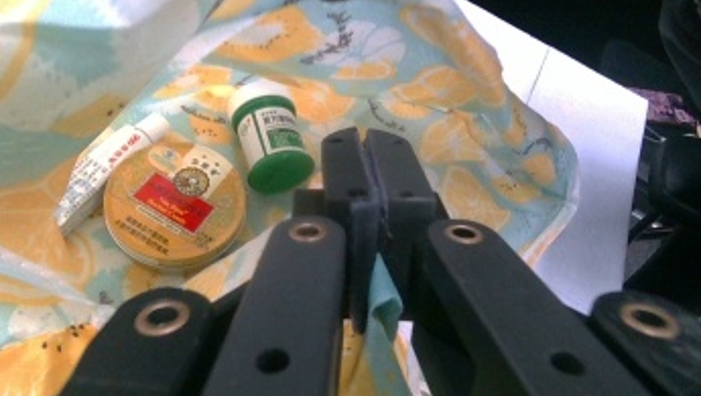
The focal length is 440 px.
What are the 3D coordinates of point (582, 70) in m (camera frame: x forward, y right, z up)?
(0.428, 0.218, 0.121)

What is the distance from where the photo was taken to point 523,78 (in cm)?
39.8

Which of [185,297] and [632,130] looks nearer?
[185,297]

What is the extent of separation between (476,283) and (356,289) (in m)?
0.029

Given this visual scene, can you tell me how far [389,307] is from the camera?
3.45 inches

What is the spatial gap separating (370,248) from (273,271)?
26mm

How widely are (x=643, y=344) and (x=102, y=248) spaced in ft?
0.712

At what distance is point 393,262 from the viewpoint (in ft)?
0.305

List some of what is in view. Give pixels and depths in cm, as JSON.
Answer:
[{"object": "round tin", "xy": [175, 204], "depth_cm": 21.2}, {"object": "small white bottle", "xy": [269, 143], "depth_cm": 23.2}, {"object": "thin white tube", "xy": [106, 169], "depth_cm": 21.0}]

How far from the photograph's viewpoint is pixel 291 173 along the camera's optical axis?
245 millimetres

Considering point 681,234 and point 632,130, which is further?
point 632,130

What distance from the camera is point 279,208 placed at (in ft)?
0.831

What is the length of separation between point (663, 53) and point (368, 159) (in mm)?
1062

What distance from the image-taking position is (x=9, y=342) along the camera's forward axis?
17.2 cm

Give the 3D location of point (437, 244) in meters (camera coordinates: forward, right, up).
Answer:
(0.079, 0.015, -0.008)

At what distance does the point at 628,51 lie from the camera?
3.042ft

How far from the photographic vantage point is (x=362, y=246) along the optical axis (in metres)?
0.090

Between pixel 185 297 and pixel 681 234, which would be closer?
pixel 185 297
